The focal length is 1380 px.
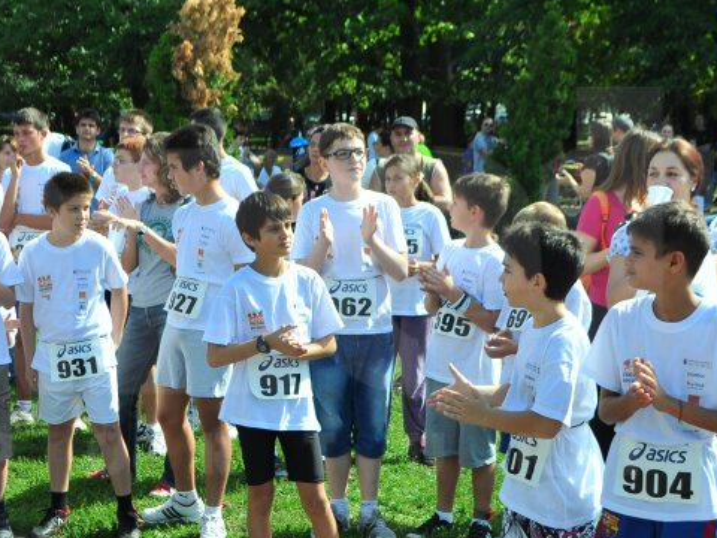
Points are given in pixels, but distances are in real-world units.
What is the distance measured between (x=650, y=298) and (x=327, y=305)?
1.87 m

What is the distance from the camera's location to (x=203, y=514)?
7.32m

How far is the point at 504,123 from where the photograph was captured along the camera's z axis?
84.9 ft

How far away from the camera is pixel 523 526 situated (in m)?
5.22

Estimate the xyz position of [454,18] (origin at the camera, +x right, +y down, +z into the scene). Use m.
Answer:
(2.20, -5.79, 32.66)

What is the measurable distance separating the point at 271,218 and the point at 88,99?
102 ft

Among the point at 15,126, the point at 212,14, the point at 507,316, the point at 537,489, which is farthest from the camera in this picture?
the point at 212,14

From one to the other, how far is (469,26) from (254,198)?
23.5 meters

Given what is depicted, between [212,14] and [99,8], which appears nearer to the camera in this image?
[212,14]

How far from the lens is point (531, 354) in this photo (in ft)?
16.9

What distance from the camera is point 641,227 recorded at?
15.5 ft

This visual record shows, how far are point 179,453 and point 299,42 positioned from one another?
2699 centimetres

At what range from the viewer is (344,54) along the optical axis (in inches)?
1349

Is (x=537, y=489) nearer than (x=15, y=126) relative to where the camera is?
Yes

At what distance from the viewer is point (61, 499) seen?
763 centimetres

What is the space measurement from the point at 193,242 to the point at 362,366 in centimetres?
115

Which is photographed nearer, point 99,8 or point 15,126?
point 15,126

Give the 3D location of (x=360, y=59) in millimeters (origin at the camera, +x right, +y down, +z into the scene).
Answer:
(24, -5215, 34812)

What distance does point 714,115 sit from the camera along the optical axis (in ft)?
107

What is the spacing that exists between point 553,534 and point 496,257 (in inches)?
85.4

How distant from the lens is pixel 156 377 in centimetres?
800

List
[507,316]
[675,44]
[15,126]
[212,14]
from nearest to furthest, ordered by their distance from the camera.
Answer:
[507,316] < [15,126] < [212,14] < [675,44]

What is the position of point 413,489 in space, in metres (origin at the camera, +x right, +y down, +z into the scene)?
(0.33, 1.34, 8.37)
